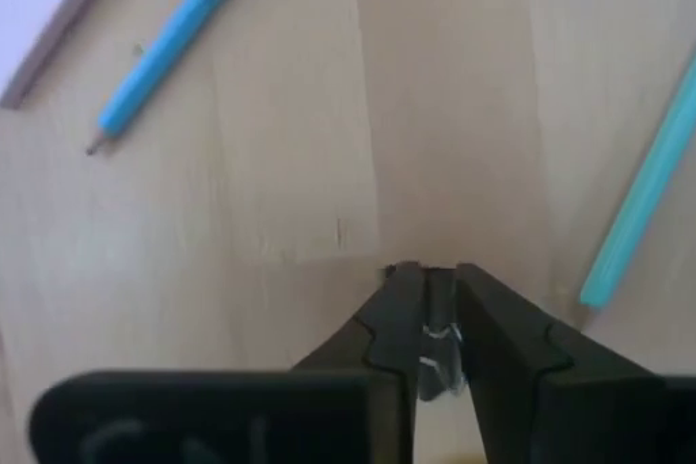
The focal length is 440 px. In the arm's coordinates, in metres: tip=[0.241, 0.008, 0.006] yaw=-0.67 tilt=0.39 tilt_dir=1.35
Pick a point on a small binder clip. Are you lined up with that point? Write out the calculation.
Small binder clip: pixel (436, 341)
Spot straight below the gripper: (440, 286)
Gap right in the picture ≈ -0.002 m
Gap up in the picture ≈ -0.015 m
Picture right, in the arm's axes = (cos(yaw), sin(yaw)) = (cos(-0.67), sin(-0.67)) = (0.784, -0.621)
Picture up, in the arm's axes = (-sin(yaw), cos(yaw)) = (0.621, 0.784)
Move = gap right · picture right + gap up · picture up = -0.002 · (0.784, -0.621) + (-0.015) · (0.621, 0.784) = (-0.011, -0.011) m
New position = tip + move = (0.241, 0.008) + (-0.011, -0.011) = (0.230, -0.003) m
Length of the move = √((-0.011)² + (-0.011)²) = 0.016 m
Lined up (within 0.02 m)? 0.016 < 0.02, so yes
